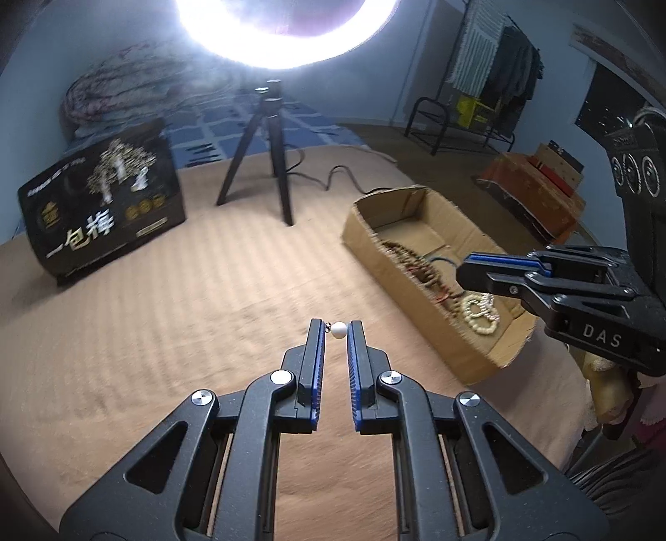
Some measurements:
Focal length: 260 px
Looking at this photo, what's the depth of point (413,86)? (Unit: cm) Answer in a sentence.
Relative to the camera, point (413,86) sits at a depth of 173.2 cm.
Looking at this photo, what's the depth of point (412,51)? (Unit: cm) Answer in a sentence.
Relative to the camera, point (412,51) sits at a depth of 144.3 cm.
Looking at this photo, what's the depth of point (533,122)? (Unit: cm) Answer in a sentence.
Relative to the camera, point (533,122) sits at a depth of 190.1 cm.
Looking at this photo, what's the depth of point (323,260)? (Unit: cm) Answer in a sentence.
Relative to the camera, point (323,260) sits at a depth of 32.6 cm.
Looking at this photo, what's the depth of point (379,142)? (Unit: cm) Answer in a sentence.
Relative to the camera, point (379,142) sits at a depth of 159.8 cm.
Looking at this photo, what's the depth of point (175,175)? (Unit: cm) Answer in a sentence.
Relative to the camera, point (175,175) sits at a depth of 27.8 cm.
